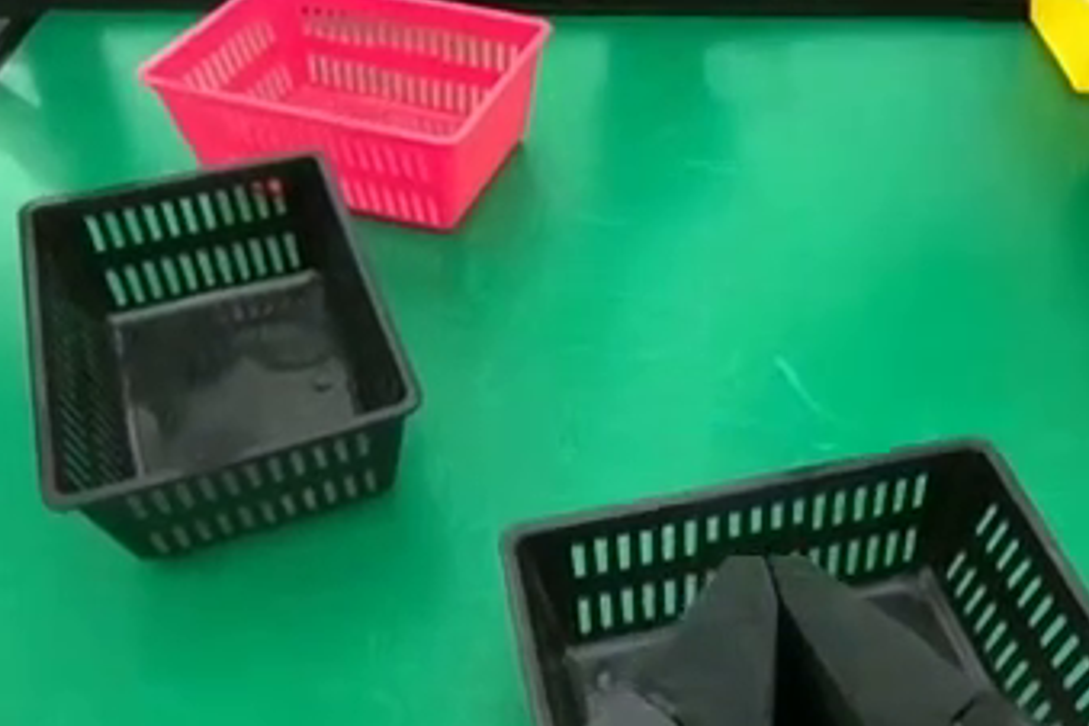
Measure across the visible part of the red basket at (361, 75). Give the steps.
Real size ≈ 15.5 cm
Edge pixels: (162, 54), (520, 131)
Size in the image = √((520 - 162)² + (131 - 54)²) = 366 px
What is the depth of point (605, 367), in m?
0.405
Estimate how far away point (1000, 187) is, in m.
0.497
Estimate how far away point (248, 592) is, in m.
0.329
